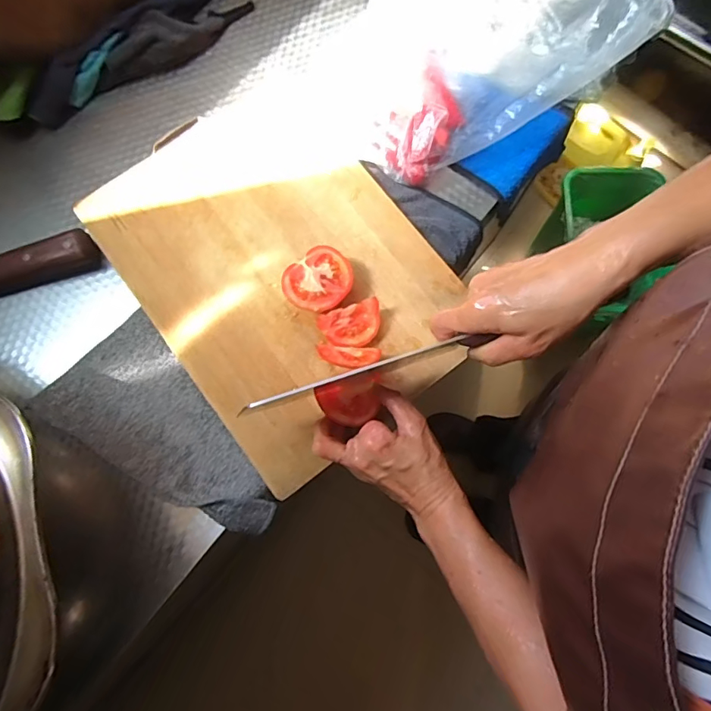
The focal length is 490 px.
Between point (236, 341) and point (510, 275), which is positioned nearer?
point (510, 275)

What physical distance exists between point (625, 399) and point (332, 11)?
560 mm

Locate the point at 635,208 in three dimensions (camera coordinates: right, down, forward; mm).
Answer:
(174, -91, 306)

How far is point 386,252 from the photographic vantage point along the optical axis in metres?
0.488

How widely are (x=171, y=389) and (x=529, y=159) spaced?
448mm

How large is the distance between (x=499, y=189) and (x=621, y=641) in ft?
1.466

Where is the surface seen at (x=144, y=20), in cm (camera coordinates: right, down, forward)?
(-22.1, -35.1, 51.4)

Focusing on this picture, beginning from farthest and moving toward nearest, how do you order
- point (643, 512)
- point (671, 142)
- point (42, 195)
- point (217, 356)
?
point (671, 142), point (42, 195), point (217, 356), point (643, 512)

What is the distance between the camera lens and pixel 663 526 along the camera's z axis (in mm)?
171

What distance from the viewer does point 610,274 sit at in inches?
11.92

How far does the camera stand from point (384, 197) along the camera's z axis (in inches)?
19.62

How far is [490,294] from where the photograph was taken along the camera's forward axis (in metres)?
0.328

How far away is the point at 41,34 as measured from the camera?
0.494 m

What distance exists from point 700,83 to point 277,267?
1264 mm

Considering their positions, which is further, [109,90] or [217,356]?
[109,90]

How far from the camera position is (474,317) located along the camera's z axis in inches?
13.25

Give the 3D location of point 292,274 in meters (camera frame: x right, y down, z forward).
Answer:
(-0.057, -0.074, 0.448)

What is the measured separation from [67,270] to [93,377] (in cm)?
10.9

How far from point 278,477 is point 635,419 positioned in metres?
0.306

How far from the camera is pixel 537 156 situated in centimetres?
53.8

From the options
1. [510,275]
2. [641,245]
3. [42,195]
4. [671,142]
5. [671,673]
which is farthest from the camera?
[671,142]

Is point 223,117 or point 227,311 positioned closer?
point 227,311

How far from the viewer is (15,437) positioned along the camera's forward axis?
0.365 metres
